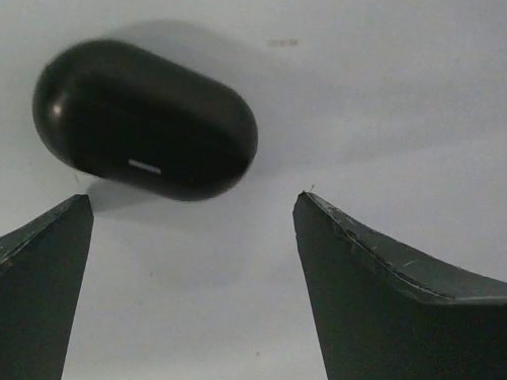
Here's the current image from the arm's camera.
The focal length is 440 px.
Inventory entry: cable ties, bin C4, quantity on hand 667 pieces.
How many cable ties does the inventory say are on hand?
The inventory lists 667 pieces on hand.
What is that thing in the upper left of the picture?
It is a glossy black object with a rounded, pill-like shape.
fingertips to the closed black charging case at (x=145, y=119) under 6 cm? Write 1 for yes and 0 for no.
1
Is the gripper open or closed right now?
The gripper is open, with a wide gap between its fingers.
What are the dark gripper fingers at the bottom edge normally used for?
They are normally used for grasping and holding objects.
